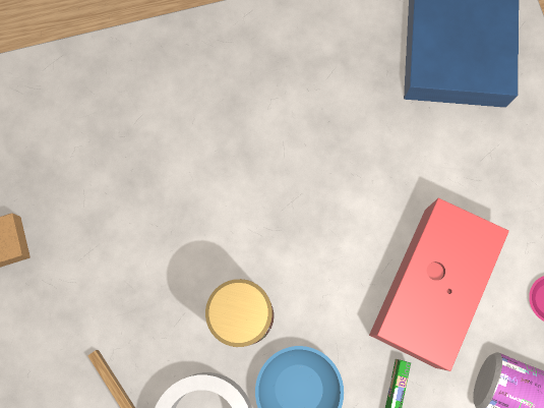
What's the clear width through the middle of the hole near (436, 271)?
around 0.020m

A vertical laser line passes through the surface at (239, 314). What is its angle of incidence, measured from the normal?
around 0 degrees

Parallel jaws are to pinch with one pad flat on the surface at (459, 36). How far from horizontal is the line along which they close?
around 90 degrees

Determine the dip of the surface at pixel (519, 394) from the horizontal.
around 3 degrees

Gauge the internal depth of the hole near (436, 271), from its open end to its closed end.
around 0.009m

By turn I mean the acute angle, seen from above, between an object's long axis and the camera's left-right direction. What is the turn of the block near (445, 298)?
around 64 degrees

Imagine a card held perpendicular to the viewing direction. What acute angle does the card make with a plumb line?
around 79 degrees

